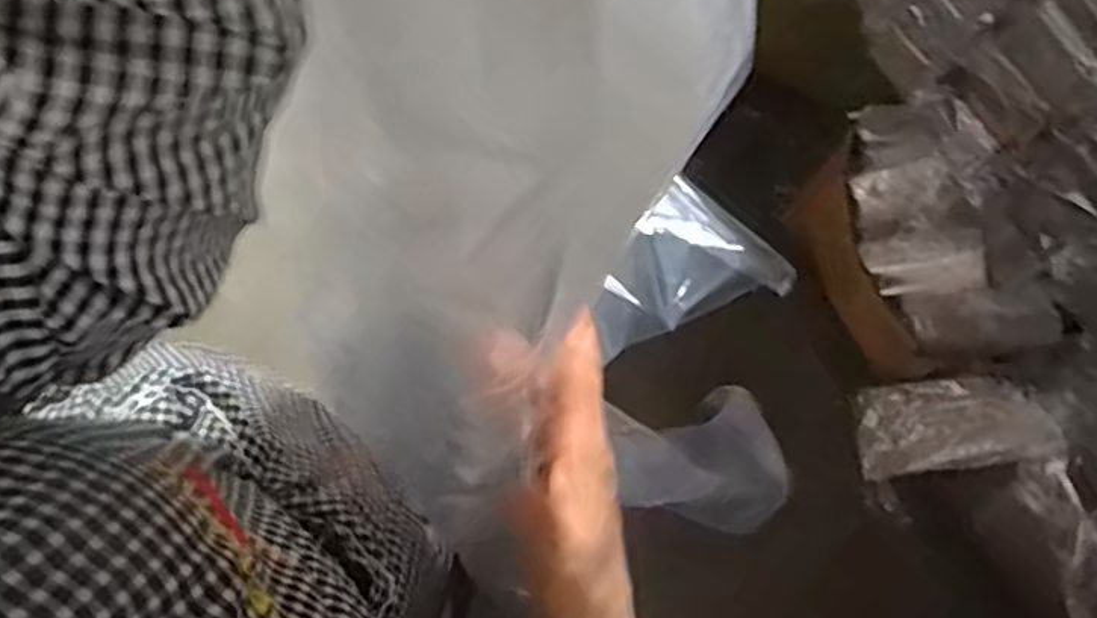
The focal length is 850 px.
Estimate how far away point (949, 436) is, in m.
1.204
